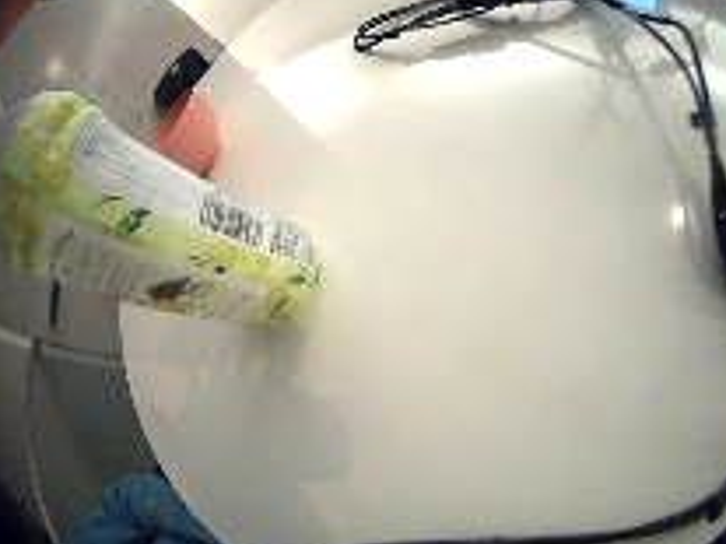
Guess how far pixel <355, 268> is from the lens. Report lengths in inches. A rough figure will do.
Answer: ~6 inches
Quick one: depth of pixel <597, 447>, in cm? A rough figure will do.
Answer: ~8 centimetres
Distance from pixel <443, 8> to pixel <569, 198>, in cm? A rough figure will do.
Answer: ~18 centimetres
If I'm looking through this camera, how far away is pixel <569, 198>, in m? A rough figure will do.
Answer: ~0.11 metres
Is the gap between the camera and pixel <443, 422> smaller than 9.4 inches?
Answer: yes
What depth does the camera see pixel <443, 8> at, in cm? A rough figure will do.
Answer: ~14 centimetres
